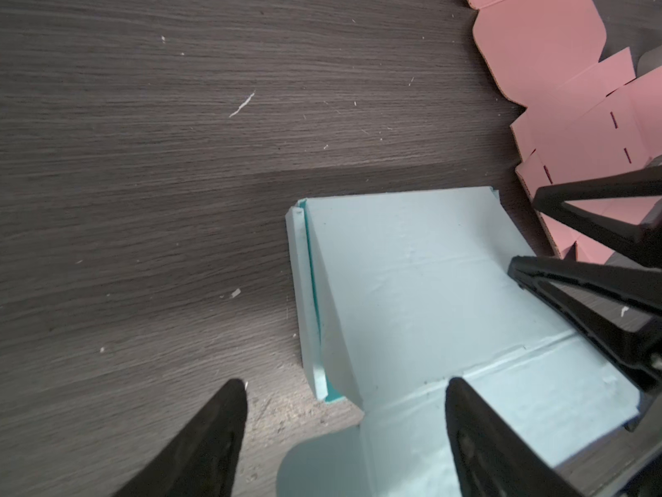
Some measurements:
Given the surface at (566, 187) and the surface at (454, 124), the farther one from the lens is the surface at (454, 124).
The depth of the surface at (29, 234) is 0.15 m.
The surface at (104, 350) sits 0.16 m from the camera.
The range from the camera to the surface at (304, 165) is 0.20 m.
